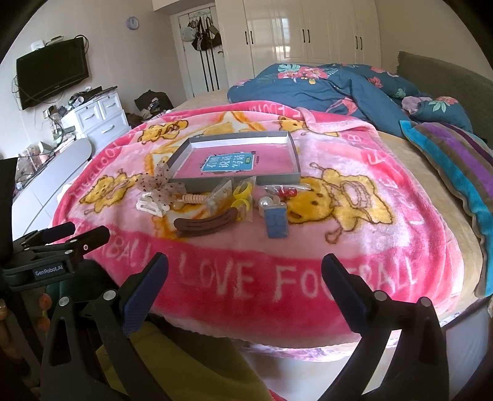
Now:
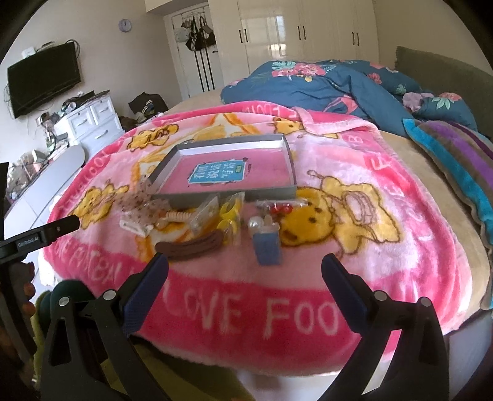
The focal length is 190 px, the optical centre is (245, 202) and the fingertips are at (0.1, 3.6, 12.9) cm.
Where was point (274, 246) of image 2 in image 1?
[283, 220]
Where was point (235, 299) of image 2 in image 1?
[248, 266]
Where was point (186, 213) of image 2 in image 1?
[201, 196]
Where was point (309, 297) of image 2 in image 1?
[313, 265]
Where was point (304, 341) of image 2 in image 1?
[309, 305]
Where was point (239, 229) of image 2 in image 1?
[251, 207]
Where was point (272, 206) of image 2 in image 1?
[280, 189]
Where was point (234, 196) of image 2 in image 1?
[246, 180]
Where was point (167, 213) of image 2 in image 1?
[183, 195]
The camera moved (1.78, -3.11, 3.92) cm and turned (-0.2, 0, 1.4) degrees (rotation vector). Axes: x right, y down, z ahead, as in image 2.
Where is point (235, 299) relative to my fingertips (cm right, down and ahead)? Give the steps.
Same point in image 1: (248, 266)
Lens distortion: too large to triangulate
Depth by eye ≈ 20.7 cm
Right of the camera ≈ -1.2 cm
Down from the camera ≈ 11.6 cm
From the fingertips = (right, down, depth) - fingertips = (-1.2, 11.6, 20.7) - (0.1, 3.6, 12.9) = (-1.3, 8.0, 7.8) cm
Between the fingers? no
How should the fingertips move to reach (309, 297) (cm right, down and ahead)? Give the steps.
Same point in image 1: (313, 265)
Lens distortion: too large to triangulate
Depth by eye ≈ 19.7 cm
Right of the camera ≈ 7.7 cm
Down from the camera ≈ 11.3 cm
From the fingertips = (right, down, depth) - fingertips = (7.7, 11.3, 19.7) - (0.1, 3.6, 12.9) = (7.6, 7.7, 6.8) cm
Between the fingers? no
